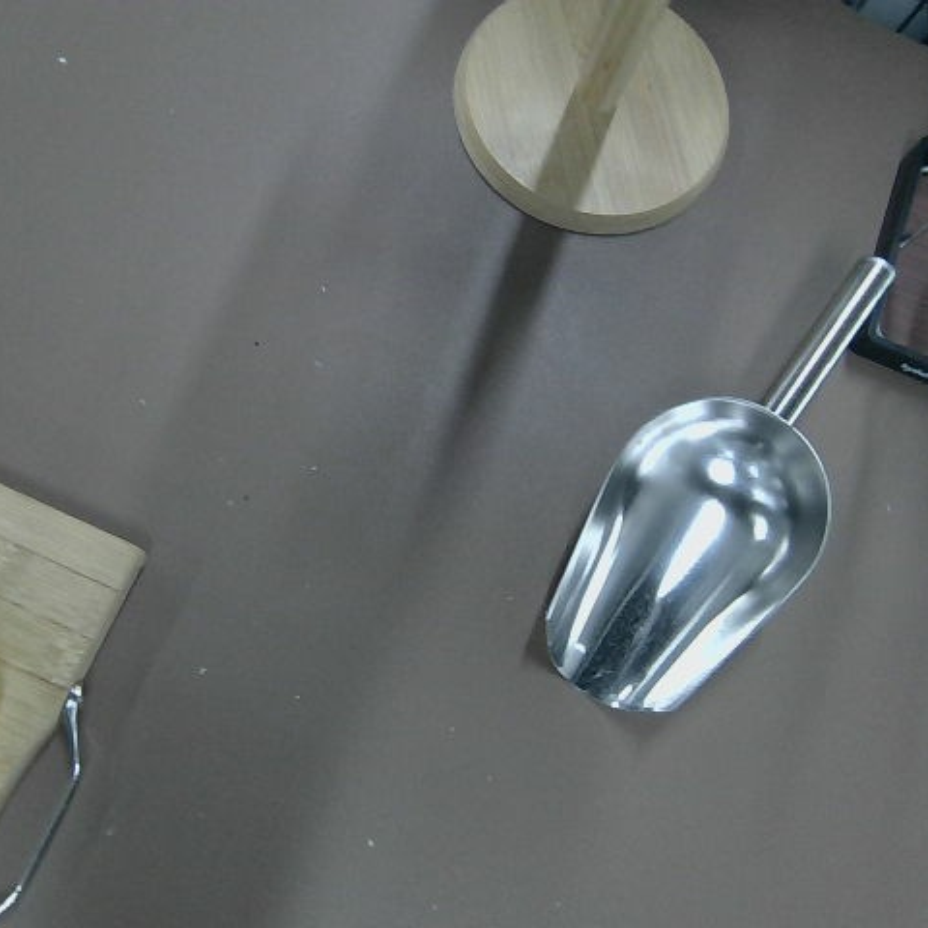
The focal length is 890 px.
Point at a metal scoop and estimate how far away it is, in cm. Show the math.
Location: (695, 561)
Endpoints: (667, 412), (816, 561)
Apparent size = √((816 − 667)² + (561 − 412)²) = 211 px
Actual size ≈ 9.2 cm
Depth = focal length × actual size / apparent size = 890 × 9.2 / 211 = 38.8 cm
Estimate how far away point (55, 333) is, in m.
0.423
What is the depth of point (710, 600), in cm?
40.0
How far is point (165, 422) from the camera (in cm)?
41.8
